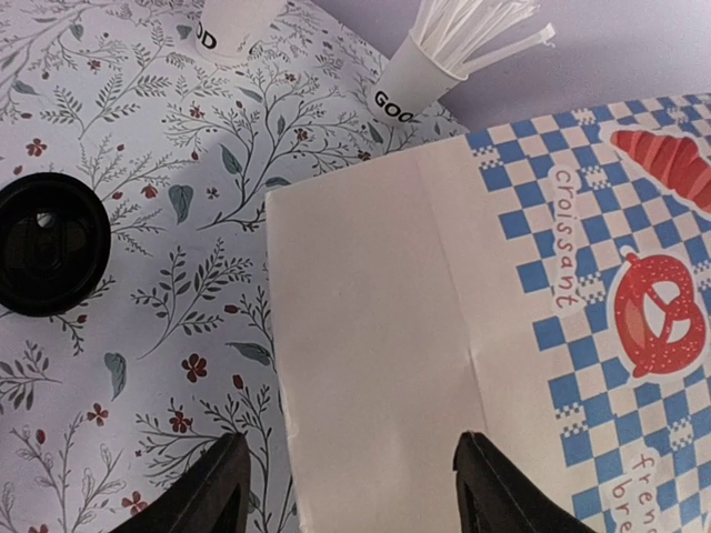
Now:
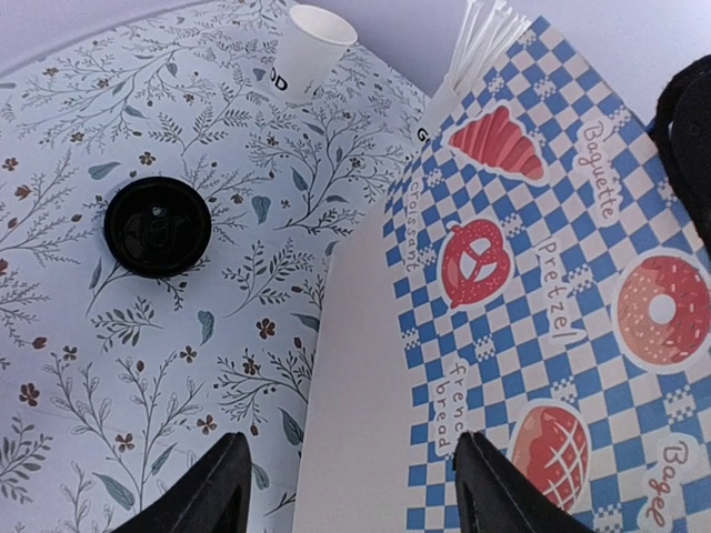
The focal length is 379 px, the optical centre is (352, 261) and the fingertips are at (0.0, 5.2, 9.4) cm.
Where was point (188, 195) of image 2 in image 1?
[81, 196]
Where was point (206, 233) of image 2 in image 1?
[104, 247]
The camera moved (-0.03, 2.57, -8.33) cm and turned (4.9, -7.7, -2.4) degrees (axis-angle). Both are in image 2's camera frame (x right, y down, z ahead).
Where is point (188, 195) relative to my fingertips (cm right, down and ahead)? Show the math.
Match in image 1: (81, 196)
Lens distortion: too large to triangulate
Estimated depth ≈ 29.6 cm
Right of the camera ≈ -13.8 cm
Down from the camera ≈ -5.5 cm
Offset = (right, down, depth) − fingertips = (-13.8, -5.5, 29.6) − (0.0, 5.2, 9.4) = (-13.8, -10.7, 20.2) cm
Is that point where the fingertips would close? no
